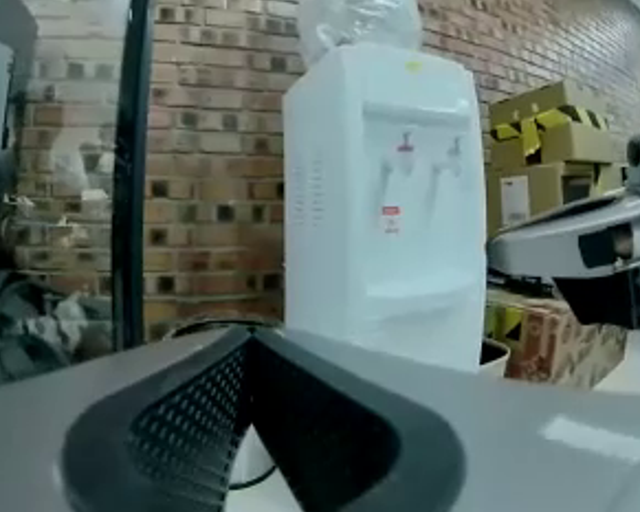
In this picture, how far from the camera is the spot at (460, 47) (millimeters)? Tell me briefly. 1118 millimetres or so.
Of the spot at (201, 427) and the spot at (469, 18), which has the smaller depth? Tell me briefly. The spot at (201, 427) is closest.
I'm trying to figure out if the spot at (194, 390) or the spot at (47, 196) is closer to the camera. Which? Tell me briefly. The spot at (194, 390) is closer.
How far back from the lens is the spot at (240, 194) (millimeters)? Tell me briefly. About 809 millimetres.
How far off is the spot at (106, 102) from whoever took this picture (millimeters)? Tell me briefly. Roughly 415 millimetres from the viewpoint.
